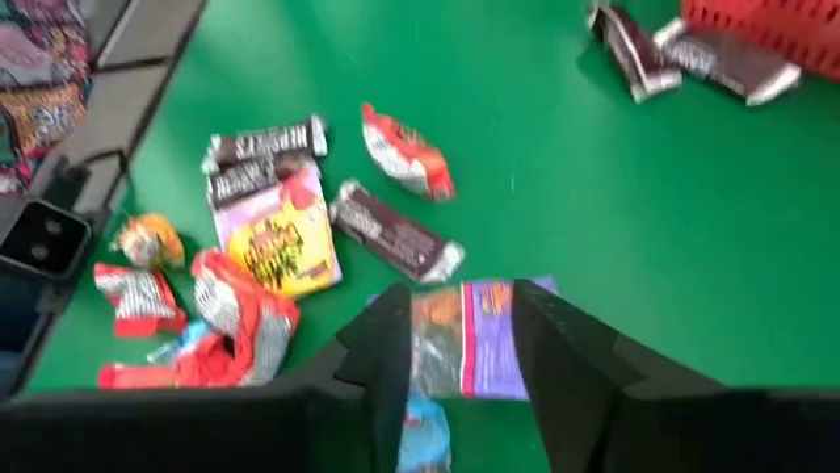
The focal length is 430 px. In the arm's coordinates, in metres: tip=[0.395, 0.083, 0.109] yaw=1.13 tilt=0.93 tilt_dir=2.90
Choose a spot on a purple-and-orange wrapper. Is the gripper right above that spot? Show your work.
Purple-and-orange wrapper: at (469, 327)
Spot straight below the gripper: (492, 378)
Offset right in the picture: about -0.008 m
Offset up in the picture: about 0.022 m
Picture right, in the arm's axes = (cos(yaw), sin(yaw)) = (cos(1.13), sin(1.13)) = (0.427, 0.904)
Picture up, in the arm's axes = (-sin(yaw), cos(yaw)) = (-0.904, 0.427)
Move = offset right * picture right + offset up * picture up = -0.008 * (0.427, 0.904) + 0.022 * (-0.904, 0.427) = (-0.023, 0.002) m
Target = tip + move = (0.395, 0.083) + (-0.023, 0.002) = (0.372, 0.085) m
Length of the move = sqrt((-0.023)^2 + 0.002^2) = 0.023 m
Lined up (within 0.02 m)? 0.023 >= 0.02, so no
